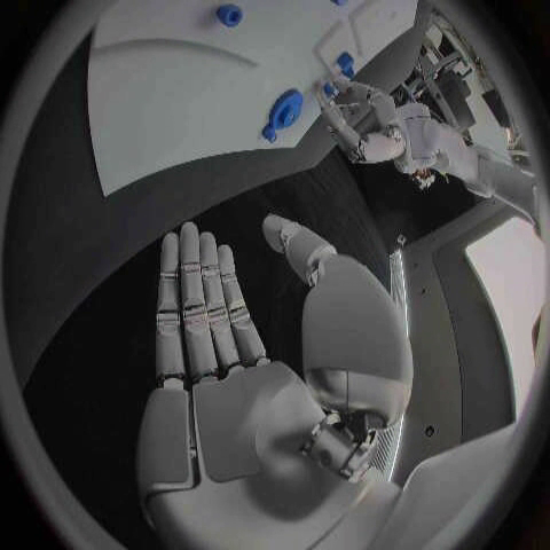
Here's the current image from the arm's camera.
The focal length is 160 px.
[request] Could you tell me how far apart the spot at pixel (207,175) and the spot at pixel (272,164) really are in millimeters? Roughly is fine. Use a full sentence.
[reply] The spot at pixel (207,175) and the spot at pixel (272,164) are 213 mm apart.
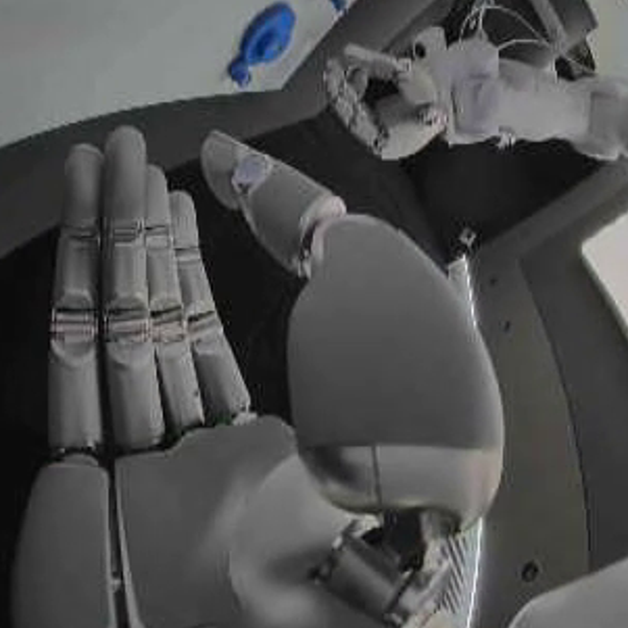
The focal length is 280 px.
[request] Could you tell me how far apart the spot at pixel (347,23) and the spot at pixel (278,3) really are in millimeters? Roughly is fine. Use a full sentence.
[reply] The spot at pixel (347,23) and the spot at pixel (278,3) are 208 mm apart.
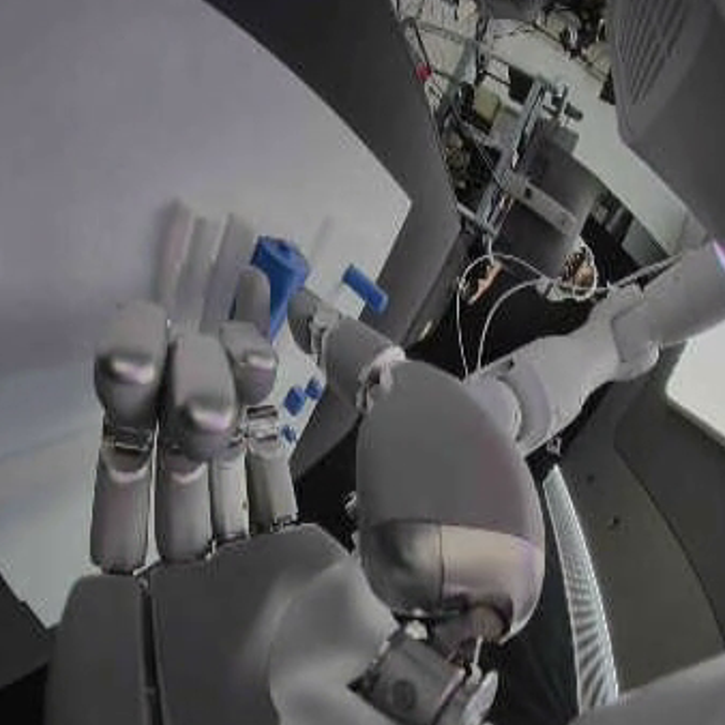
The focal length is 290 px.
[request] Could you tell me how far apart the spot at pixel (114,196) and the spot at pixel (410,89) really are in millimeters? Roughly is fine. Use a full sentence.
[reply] The spot at pixel (114,196) and the spot at pixel (410,89) are 231 mm apart.
